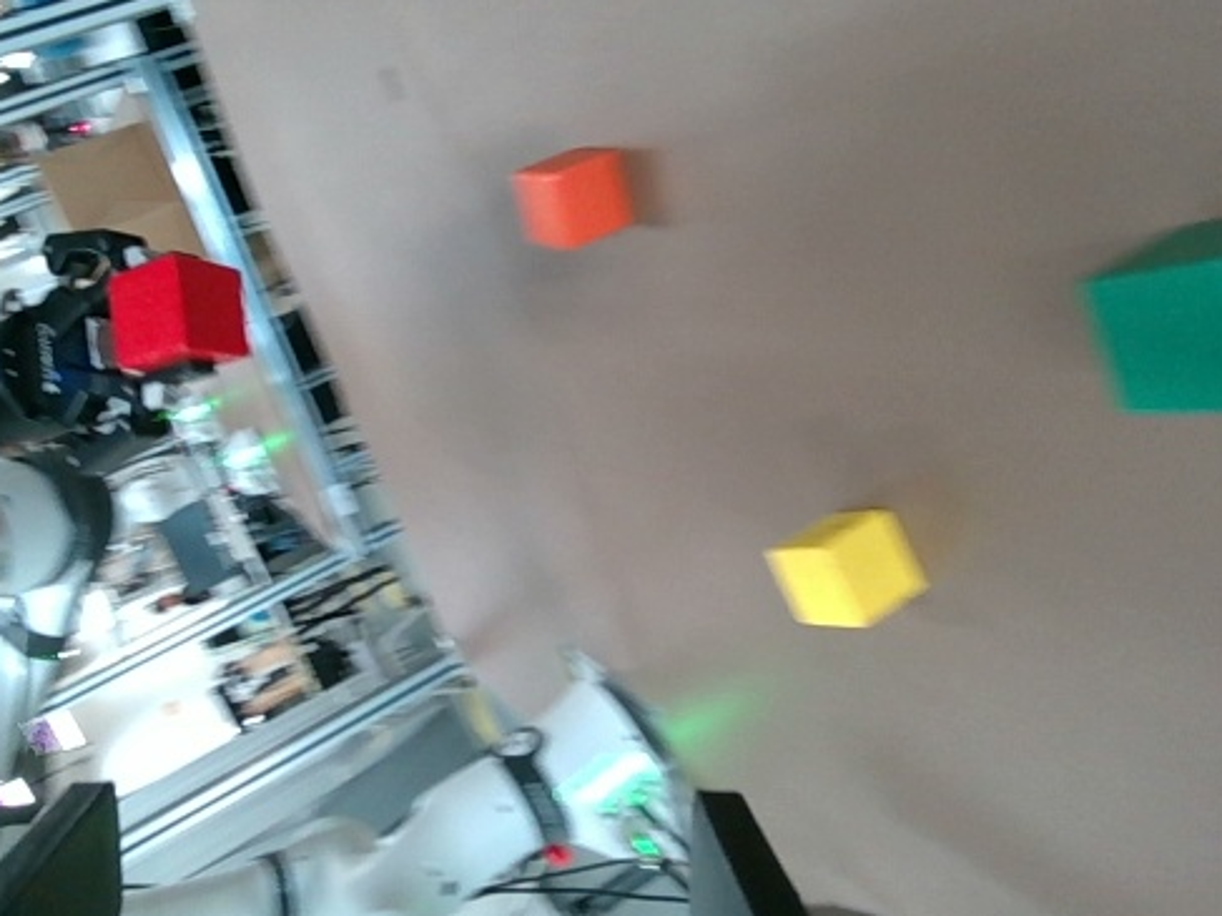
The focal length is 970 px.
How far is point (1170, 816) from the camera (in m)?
0.451
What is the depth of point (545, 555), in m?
1.067
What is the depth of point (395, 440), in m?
1.433
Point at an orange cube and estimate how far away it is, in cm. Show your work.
Location: (575, 194)
Edge pixels: (521, 212), (633, 184)
Size in the image = √((633 − 521)² + (212 − 184)²) = 115 px
Physical size ≈ 7.4 cm
Depth = focal length × physical size ÷ size in the image = 970 × 7.4 ÷ 115 = 62.4 cm
